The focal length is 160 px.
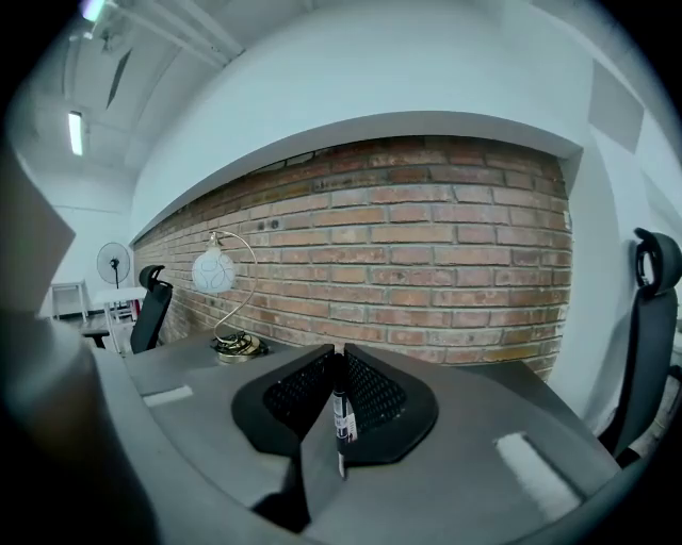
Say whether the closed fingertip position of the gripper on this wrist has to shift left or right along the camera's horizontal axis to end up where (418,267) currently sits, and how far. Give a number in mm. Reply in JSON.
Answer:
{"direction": "right", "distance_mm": 216}

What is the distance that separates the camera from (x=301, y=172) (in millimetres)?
515

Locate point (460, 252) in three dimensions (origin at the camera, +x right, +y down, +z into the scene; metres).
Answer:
(0.322, -0.038, 0.373)

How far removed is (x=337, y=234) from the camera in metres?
0.481

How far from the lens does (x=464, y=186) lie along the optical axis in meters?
0.357

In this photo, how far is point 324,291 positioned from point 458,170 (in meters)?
0.544

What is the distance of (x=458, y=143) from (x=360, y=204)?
0.370 meters

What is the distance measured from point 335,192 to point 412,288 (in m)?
0.373

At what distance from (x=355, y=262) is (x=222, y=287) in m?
0.397

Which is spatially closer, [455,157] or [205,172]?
[455,157]

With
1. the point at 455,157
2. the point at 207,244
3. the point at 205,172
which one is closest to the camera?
the point at 455,157

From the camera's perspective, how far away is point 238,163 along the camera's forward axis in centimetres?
46.6

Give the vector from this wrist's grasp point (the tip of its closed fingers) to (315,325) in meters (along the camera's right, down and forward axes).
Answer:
(-0.077, 0.142, 0.408)

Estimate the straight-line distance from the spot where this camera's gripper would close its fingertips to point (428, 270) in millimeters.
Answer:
386

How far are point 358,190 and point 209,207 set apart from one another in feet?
2.697

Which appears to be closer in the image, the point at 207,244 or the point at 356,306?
the point at 356,306

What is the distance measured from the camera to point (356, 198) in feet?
1.505

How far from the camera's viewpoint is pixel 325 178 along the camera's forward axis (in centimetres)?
48.7

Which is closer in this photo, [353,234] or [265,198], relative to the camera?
[353,234]

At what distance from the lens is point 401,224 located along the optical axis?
0.424 m

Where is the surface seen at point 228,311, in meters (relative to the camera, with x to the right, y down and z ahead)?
(-0.541, 0.214, 0.664)

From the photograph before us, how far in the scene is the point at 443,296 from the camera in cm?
39.1

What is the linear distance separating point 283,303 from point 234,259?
0.325 meters

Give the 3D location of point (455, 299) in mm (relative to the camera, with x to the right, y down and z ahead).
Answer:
(312, 90, 380)

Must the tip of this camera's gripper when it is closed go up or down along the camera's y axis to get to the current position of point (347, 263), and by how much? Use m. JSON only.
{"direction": "up", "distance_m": 0.063}

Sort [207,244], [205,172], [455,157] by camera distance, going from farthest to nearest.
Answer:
1. [207,244]
2. [205,172]
3. [455,157]

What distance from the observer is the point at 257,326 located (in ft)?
1.974
